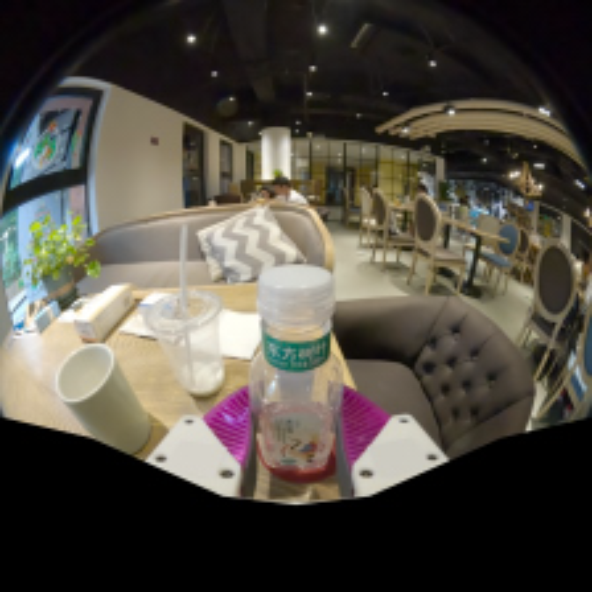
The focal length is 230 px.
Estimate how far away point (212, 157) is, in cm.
394.2
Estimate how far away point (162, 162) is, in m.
2.274
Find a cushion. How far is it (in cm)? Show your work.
Pixel: (255, 244)
Endpoints: (221, 263), (282, 233)
Apparent span = sqrt((282 - 221)**2 + (263 - 233)**2) = 68 px
True span ~ 35.2 cm
Distance = focal length * true span / apparent span = 230 * 35.2 / 68 = 119.1 cm
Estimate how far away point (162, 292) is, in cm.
49.6
